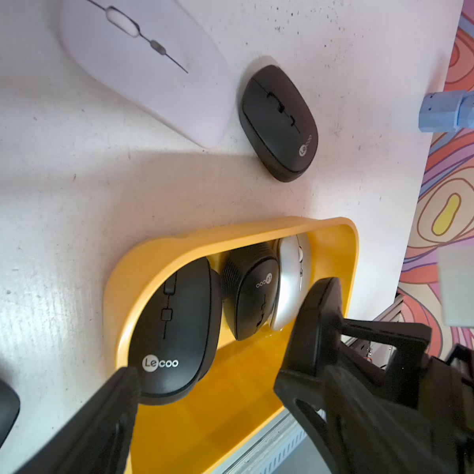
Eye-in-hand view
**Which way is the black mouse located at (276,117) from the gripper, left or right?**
Right

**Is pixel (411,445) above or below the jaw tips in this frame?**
Below

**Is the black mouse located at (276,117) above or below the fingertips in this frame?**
Above

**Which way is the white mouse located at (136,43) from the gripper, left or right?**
Left

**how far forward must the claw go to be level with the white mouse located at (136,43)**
10.8 cm

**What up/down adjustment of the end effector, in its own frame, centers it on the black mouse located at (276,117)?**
Up by 7.0 cm

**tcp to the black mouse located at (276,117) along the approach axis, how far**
16.5 cm

